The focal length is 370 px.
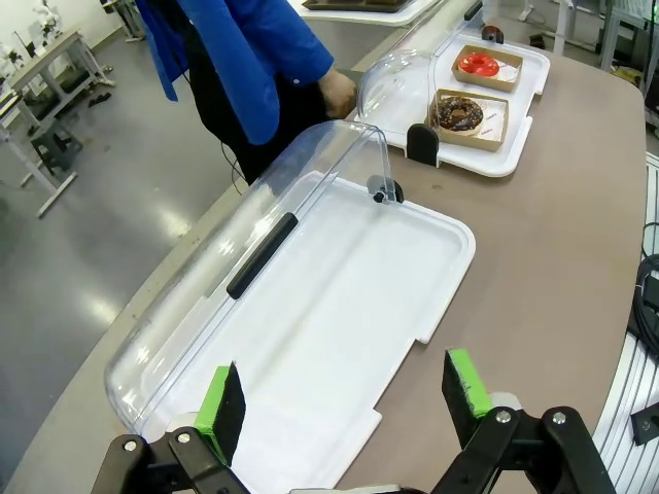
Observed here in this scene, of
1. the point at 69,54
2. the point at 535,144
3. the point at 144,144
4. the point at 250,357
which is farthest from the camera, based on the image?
the point at 69,54

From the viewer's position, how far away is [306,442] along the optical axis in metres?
0.406

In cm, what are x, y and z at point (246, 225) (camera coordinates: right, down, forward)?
(-8.2, -2.6, 36.9)

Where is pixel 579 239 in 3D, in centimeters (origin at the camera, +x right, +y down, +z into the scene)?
(37.9, -1.8, 47.5)

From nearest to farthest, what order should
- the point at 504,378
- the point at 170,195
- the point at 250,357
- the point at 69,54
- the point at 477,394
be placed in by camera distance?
the point at 477,394 → the point at 504,378 → the point at 250,357 → the point at 170,195 → the point at 69,54

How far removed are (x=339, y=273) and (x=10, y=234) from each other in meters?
3.464

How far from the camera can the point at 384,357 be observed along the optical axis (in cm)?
44.6

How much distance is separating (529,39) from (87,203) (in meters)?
3.574

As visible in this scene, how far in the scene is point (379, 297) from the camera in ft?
1.609

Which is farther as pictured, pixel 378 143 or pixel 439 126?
pixel 439 126

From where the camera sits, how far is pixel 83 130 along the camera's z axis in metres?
3.049

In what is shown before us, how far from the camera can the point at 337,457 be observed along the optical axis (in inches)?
14.94

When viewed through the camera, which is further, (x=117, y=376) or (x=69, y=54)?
(x=69, y=54)

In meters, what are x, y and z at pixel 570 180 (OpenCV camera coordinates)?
(0.411, -0.120, 0.530)

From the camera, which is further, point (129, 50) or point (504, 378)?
point (129, 50)

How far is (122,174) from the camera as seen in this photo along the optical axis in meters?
2.415

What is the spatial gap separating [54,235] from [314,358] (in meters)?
2.725

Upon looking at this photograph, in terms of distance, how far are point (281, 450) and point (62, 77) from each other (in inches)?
212.76

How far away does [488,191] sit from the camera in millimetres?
551

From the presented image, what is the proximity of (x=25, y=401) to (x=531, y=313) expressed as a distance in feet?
8.107

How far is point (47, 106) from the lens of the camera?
3.449 meters

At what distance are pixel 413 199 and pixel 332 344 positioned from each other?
26.0cm

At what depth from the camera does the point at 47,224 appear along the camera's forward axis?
235.2 centimetres
